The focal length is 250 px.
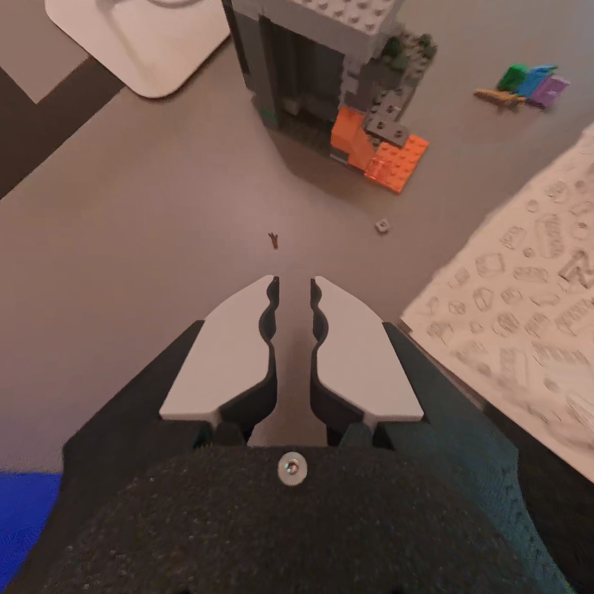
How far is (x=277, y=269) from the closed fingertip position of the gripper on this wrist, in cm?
6.1

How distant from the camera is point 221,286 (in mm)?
203

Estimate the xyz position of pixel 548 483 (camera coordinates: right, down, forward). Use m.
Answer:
(0.159, 0.118, 0.158)

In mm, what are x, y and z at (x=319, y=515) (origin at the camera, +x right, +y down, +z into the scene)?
(4, 38, 43)

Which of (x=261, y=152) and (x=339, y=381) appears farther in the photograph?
(x=261, y=152)

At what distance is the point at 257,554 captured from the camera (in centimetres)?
3.9

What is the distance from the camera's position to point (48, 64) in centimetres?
23.0

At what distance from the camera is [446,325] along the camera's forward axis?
0.187 m

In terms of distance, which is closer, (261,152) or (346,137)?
(346,137)

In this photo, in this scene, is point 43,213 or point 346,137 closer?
point 346,137

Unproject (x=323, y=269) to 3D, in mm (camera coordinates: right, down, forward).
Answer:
(21, -22, 199)

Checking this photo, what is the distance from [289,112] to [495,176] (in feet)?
0.572

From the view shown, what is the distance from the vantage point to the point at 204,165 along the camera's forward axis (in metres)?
0.213

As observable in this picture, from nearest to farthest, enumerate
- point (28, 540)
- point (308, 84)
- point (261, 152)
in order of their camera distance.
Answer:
point (28, 540) → point (308, 84) → point (261, 152)

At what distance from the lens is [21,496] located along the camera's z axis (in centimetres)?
16.1

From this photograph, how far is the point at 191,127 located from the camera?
0.713 ft

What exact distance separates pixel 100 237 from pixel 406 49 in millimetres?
303

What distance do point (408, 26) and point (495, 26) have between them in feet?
0.233

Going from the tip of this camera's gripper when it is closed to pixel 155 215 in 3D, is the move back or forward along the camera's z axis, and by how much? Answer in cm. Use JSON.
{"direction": "forward", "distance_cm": 6.8}

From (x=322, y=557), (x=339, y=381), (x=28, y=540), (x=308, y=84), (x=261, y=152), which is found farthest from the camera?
(x=261, y=152)

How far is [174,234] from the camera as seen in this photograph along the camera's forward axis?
20.9cm

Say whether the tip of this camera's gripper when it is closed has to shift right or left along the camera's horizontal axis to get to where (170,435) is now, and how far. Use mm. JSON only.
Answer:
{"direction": "left", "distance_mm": 28}

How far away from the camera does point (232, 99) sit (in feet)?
0.714

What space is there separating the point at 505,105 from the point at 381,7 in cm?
16.5

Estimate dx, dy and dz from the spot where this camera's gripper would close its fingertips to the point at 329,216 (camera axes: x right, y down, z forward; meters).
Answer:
(0.028, -0.056, 0.060)

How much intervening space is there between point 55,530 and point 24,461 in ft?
0.811

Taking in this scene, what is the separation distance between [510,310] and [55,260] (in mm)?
363
